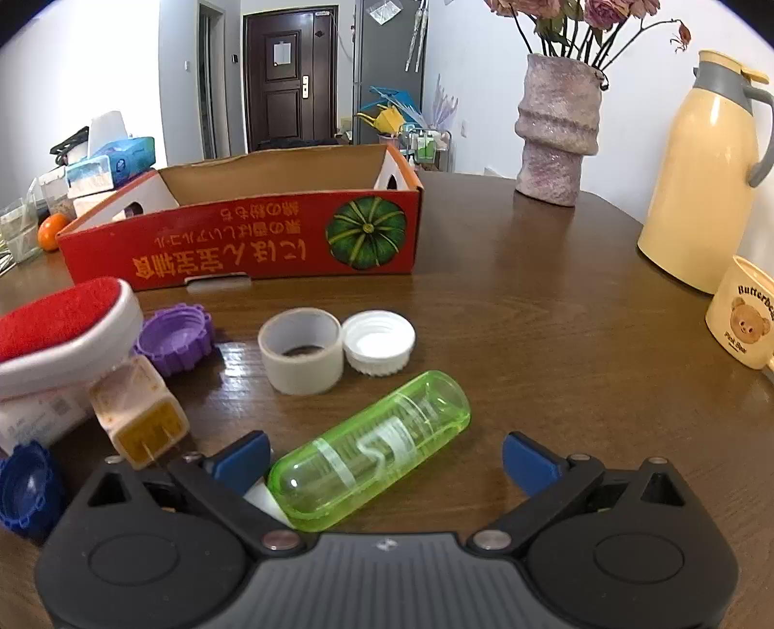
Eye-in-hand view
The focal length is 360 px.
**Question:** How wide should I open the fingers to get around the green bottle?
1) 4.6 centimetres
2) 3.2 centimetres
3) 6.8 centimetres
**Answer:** 2) 3.2 centimetres

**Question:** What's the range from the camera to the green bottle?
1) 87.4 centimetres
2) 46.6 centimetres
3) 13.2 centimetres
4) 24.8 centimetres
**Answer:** 3) 13.2 centimetres

